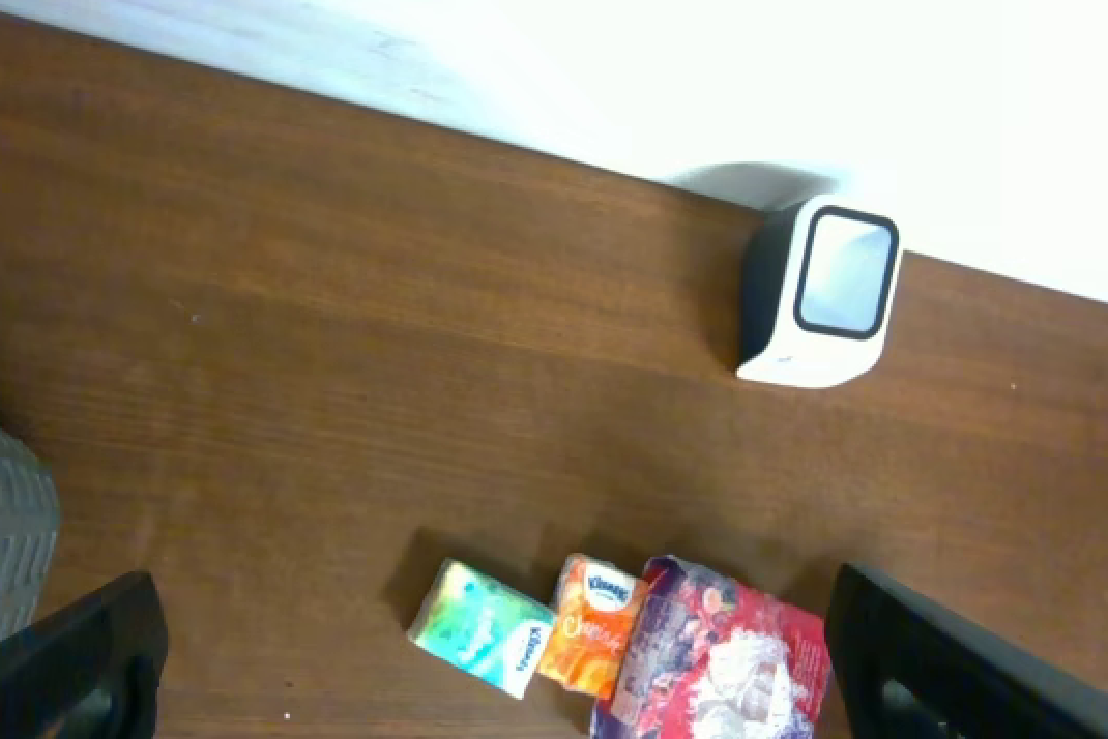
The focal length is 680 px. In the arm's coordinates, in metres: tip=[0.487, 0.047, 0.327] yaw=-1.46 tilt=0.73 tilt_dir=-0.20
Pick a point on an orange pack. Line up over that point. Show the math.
Orange pack: pixel (597, 597)
Spot straight below the gripper: (351, 543)
Offset right in the image ≈ 0.152 m
Offset up in the image ≈ -0.031 m
Image right, in the arm's axes = (cos(yaw), sin(yaw)) = (cos(-1.46), sin(-1.46)) = (0.111, -0.994)
Image up, in the arm's axes = (-sin(yaw), cos(yaw)) = (0.994, 0.111)
Move = offset right * image right + offset up * image up = 0.152 * (0.111, -0.994) + (-0.031) * (0.994, 0.111) = (-0.014, -0.155) m
Target = tip + move = (0.487, 0.047) + (-0.014, -0.155) = (0.473, -0.108) m
Length of the move = sqrt((-0.014)^2 + (-0.155)^2) = 0.156 m
Lined up before moving (within 0.02 m)? 0.156 >= 0.02, so no
